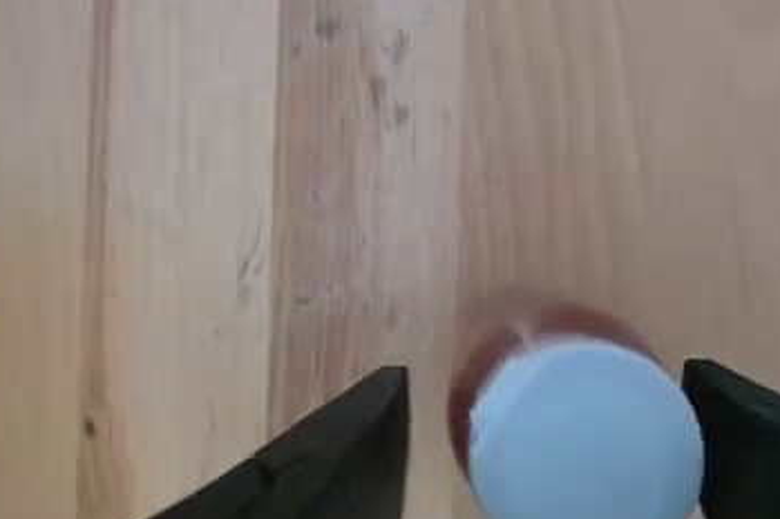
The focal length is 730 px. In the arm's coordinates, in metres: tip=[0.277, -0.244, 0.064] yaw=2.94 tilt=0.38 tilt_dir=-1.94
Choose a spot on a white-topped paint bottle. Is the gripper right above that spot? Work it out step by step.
White-topped paint bottle: pixel (582, 453)
Where the gripper would land: (542, 386)
Error right in the image ~ 0.002 m
Error up in the image ~ -0.006 m
Image right, in the arm's axes = (cos(yaw), sin(yaw)) = (cos(2.94), sin(2.94)) = (-0.980, 0.200)
Image up, in the arm's axes = (-sin(yaw), cos(yaw)) = (-0.200, -0.980)
Move = error right * image right + error up * image up = 0.002 * (-0.980, 0.200) + (-0.006) * (-0.200, -0.980) = (-0.001, 0.006) m
New position = tip + move = (0.277, -0.244) + (-0.001, 0.006) = (0.276, -0.238) m
Length of the move = sqrt((-0.001)**2 + 0.006**2) = 0.006 m
Lined up (within 0.02 m)? 0.006 < 0.02, so yes
